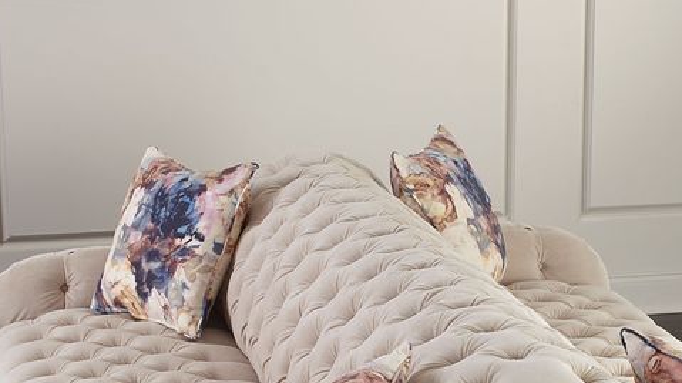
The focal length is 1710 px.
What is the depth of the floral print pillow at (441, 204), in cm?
406.1
